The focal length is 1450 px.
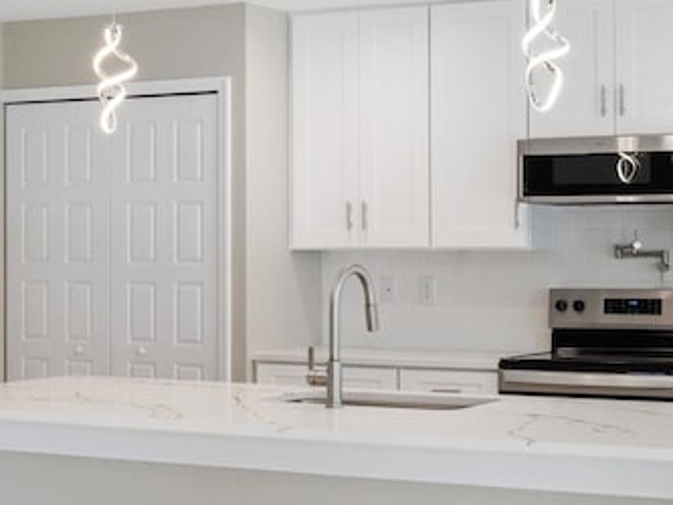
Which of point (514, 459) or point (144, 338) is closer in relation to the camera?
point (514, 459)

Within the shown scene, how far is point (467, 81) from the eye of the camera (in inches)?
242

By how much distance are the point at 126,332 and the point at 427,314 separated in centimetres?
137

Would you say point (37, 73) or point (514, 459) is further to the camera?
point (37, 73)

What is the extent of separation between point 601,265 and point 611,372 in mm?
734

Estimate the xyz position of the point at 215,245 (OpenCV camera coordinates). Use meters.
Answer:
(-0.53, -0.03, 6.35)

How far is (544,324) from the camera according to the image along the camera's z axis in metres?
6.35

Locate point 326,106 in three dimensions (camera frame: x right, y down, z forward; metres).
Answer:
(-0.04, -0.65, 6.43)

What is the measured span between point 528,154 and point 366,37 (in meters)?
0.93

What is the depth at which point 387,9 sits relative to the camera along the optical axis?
6.30m

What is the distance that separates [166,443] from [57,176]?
113 inches

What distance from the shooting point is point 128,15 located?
6.53 metres

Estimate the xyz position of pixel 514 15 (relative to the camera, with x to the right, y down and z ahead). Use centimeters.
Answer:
(74, -99, 604)

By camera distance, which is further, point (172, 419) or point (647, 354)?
point (647, 354)

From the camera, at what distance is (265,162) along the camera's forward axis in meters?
6.40

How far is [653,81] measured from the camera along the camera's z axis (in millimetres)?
5772

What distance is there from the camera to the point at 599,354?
20.2 feet

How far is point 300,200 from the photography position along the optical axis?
6.50 metres

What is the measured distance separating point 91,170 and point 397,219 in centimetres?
145

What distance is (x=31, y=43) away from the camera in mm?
6764

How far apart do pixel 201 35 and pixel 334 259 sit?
1.23 metres
